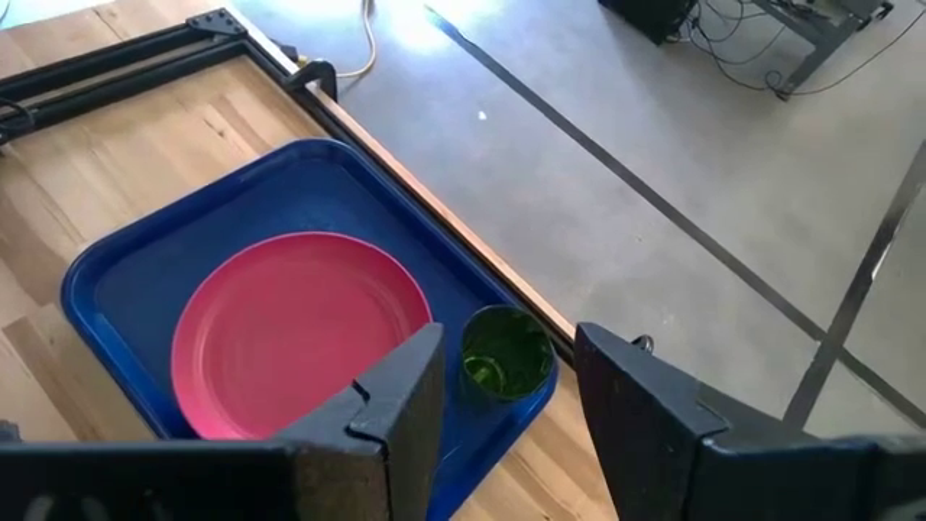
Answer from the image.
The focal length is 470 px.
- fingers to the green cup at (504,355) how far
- It's 37.4 cm.
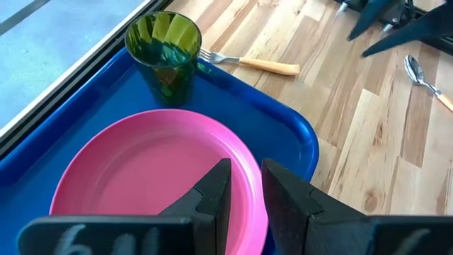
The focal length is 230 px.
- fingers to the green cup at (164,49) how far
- It's 28.4 cm.
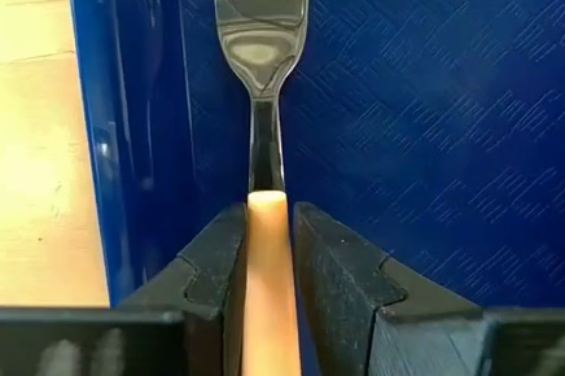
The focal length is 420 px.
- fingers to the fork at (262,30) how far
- It's 5.0 cm.
